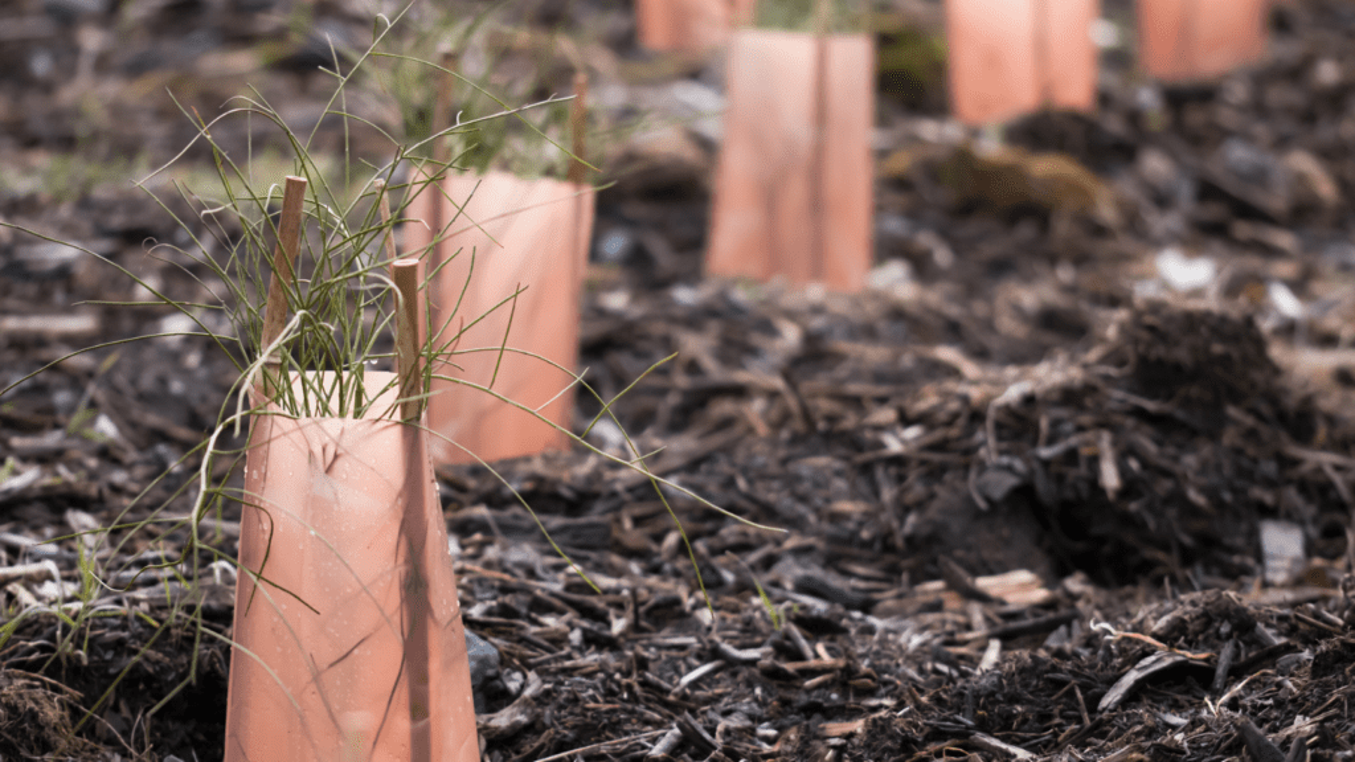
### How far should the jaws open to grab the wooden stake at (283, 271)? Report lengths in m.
0.02 metres

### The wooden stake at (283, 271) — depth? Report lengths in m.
1.50 metres

